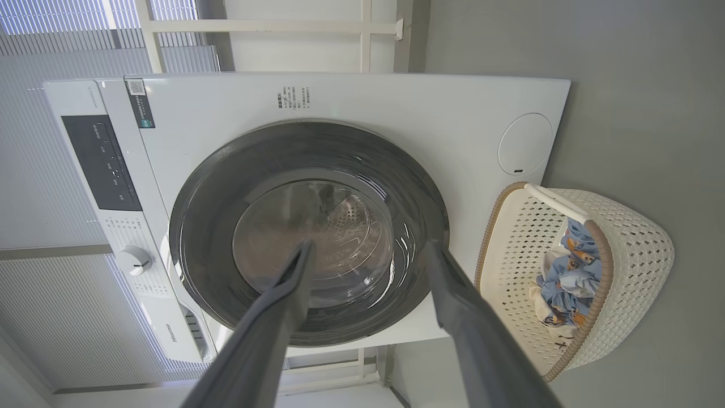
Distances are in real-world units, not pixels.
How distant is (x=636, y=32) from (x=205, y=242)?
689 mm

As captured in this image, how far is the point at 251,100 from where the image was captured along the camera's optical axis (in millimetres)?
381

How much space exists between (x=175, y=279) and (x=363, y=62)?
3.147 ft

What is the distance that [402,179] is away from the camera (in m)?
0.423

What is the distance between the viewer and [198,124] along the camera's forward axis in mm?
386

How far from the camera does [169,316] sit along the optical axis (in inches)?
21.08

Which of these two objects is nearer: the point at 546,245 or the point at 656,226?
the point at 656,226

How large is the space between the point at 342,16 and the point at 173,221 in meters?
1.007

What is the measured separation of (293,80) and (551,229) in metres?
0.501

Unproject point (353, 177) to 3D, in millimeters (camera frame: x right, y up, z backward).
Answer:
(-10, 39, -424)

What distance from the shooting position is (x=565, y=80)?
0.446m

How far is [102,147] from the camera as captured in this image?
0.391 meters

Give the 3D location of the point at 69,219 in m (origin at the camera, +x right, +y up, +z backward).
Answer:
(-1.281, -0.069, -1.189)

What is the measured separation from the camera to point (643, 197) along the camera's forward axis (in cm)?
36.3

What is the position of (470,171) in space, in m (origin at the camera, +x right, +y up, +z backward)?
(0.190, 0.055, -0.482)

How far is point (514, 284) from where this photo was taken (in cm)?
54.7

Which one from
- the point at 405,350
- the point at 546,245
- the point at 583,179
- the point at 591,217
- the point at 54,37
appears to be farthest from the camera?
the point at 405,350

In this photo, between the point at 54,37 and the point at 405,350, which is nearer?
the point at 54,37

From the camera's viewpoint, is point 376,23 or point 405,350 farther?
point 405,350

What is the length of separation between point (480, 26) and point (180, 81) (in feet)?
2.420

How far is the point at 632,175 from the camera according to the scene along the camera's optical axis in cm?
37.8

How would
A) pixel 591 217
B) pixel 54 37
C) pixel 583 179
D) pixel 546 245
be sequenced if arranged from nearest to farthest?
pixel 591 217 < pixel 583 179 < pixel 546 245 < pixel 54 37

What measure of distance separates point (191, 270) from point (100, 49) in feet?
3.577
